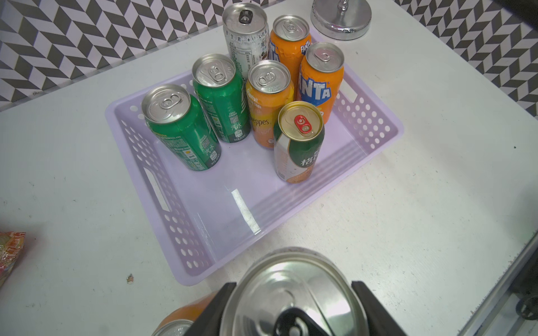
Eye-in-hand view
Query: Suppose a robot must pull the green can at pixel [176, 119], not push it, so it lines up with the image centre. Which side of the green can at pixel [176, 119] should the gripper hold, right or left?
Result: right
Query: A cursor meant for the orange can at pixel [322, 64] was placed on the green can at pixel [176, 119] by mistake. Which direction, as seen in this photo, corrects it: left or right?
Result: right
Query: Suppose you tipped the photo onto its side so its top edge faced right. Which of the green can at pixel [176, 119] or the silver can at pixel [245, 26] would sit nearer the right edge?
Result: the silver can
